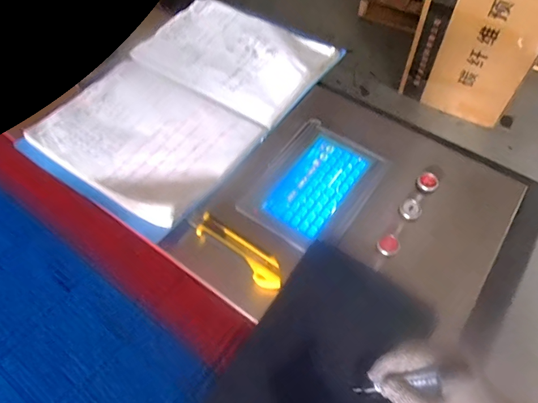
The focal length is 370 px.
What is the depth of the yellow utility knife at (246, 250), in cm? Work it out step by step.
Opposite edges: (200, 218), (281, 284)
Physical size across the line of sight ≈ 13.1 cm
Size in pixels = √((281 - 200)² + (284 - 218)²) = 104 px
Depth = focal length × physical size / size in pixels = 370 × 13.1 / 104 = 46.6 cm
